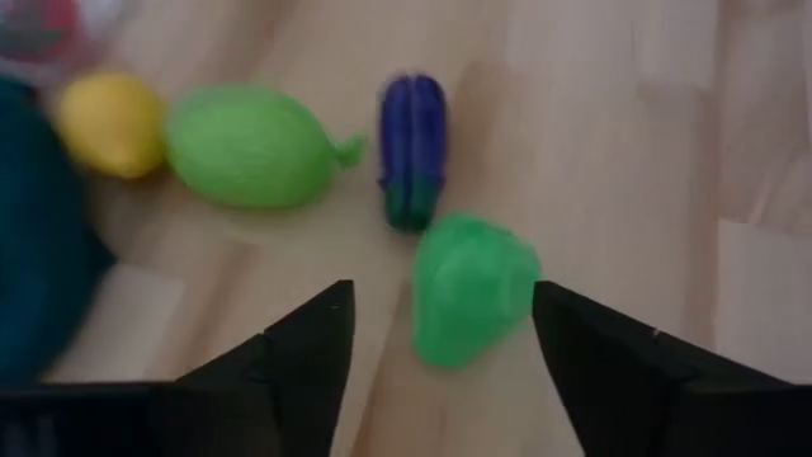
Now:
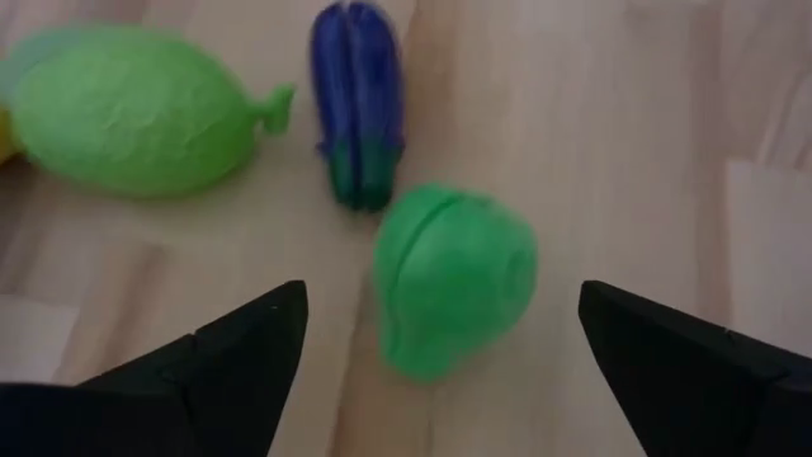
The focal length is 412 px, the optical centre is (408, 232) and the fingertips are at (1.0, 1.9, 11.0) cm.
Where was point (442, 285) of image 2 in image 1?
[461, 292]
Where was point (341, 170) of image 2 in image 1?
[395, 200]
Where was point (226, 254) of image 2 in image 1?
[301, 255]
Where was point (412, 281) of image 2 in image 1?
[440, 290]
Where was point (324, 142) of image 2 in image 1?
[383, 178]
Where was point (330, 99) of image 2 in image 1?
[392, 146]
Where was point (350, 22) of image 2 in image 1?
[413, 89]
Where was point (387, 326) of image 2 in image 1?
[418, 324]
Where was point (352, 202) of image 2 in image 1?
[400, 224]
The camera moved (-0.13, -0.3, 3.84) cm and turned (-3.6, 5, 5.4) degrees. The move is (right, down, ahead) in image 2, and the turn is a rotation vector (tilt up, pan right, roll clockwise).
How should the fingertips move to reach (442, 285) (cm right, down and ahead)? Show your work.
In image 1: (461, 292)
Lens distortion: small
Corrected for the turn = (461, 292) rotated by (3.6, -5, -5.4) degrees = (429, 262)
Disparity in y = 262 - 285 = -23 px
Pixels from centre = 262 - 232 = 30 px
Depth = (focal length * move down - pixels from centre * move ahead) / disparity = (412 * (-0.3) - 30 * 3.84) / (-23) = (-123.6 - 115.2) / (-23) = -238.8 / (-23) = 10.4 cm
Right of the camera = (x - centre x) * depth / focal length = (442 - 408) * 10.4 / 412 = 0.9 cm
Down from the camera = (y - centre y) * depth / focal length = (285 - 232) * 10.4 / 412 = 1.3 cm
Offset = (right, down, depth) - fingertips = (0.9, 1.3, 10.4) - (1.0, 1.9, 11.0) = (-0.1, -0.6, -0.6) cm
Between the fingers? yes
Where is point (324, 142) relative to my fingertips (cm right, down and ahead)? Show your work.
In image 1: (383, 178)
Lens distortion: small
Corrected for the turn = (383, 178) rotated by (3.6, -5, -5.4) degrees = (340, 155)
Disparity in x = 340 - 324 = 16 px
Pixels from centre = 340 - 408 = -68 px
Depth = (focal length * move right - pixels from centre * move ahead) / disparity = (412 * (-0.13) - (-68) * 3.84) / 16 = (-53.56 - (-261.12)) / 16 = 207.56 / 16 = 13.0 cm
Right of the camera = (x - centre x) * depth / focal length = (324 - 408) * 13.0 / 412 = -2.7 cm
Down from the camera = (y - centre y) * depth / focal length = (142 - 232) * 13.0 / 412 = -2.8 cm
Offset = (right, down, depth) - fingertips = (-2.7, -2.8, 13.0) - (1.0, 1.9, 11.0) = (-3.7, -4.7, 2.0) cm
Between the fingers? no
